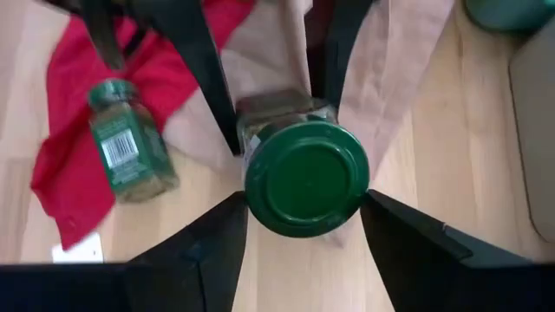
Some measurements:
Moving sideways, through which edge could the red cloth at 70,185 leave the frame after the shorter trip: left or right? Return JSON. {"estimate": "left"}
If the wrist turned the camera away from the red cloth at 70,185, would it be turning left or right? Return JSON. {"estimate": "right"}
